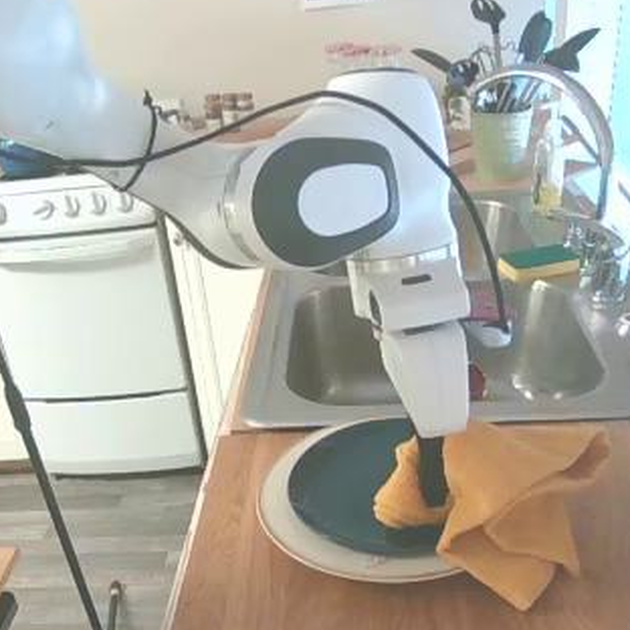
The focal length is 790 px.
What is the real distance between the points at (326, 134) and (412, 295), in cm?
12.5
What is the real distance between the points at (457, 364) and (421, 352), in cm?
2.7
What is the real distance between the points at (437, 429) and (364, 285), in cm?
12.2
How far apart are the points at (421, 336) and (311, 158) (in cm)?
14.3
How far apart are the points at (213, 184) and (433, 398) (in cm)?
22.6
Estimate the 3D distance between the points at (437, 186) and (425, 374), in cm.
13.9
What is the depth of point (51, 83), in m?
0.454
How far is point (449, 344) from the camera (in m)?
0.555
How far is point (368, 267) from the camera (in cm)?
59.7
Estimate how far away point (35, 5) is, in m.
0.424
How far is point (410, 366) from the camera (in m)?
0.556
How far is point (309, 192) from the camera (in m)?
0.519
